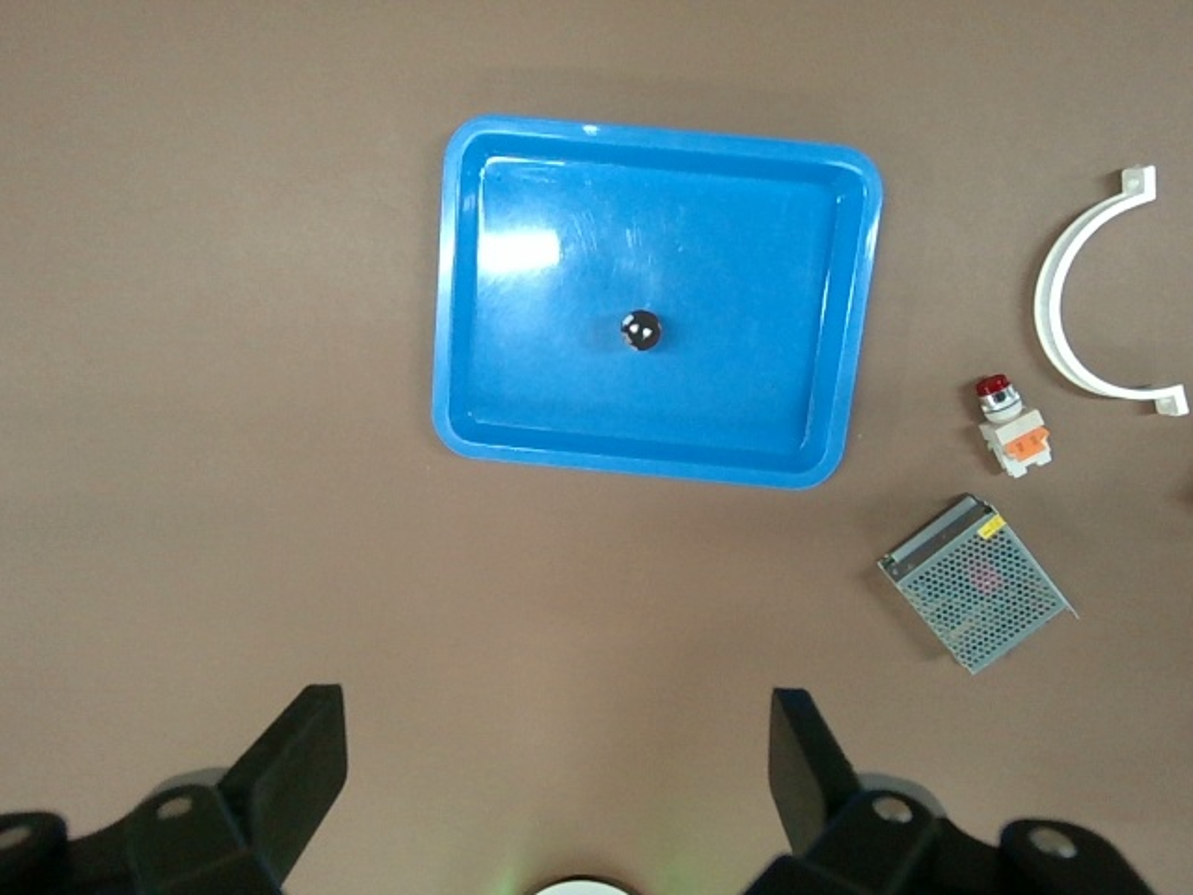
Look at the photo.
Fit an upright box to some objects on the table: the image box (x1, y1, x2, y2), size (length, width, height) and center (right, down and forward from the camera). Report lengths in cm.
1. blue plastic tray: [432, 117, 882, 489]; [32.8, 26.1, 3.2]; [4.1, -11.0, 57.4] cm
2. metal power supply: [878, 494, 1076, 673]; [12.3, 10.0, 3.8]; [31.4, 11.3, 60.4] cm

